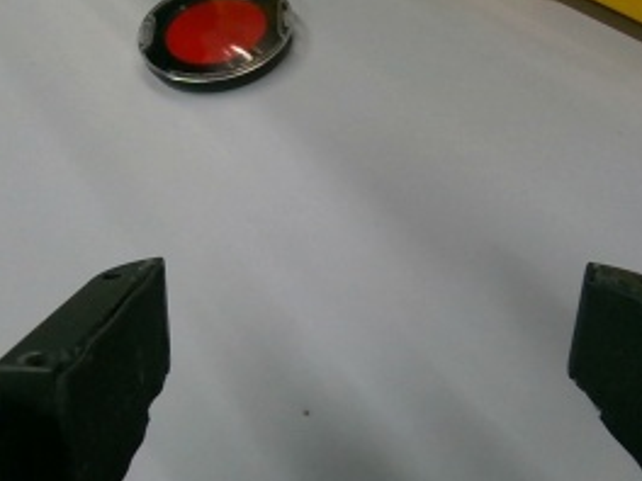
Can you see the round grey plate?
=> no
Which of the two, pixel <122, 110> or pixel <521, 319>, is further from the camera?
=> pixel <122, 110>
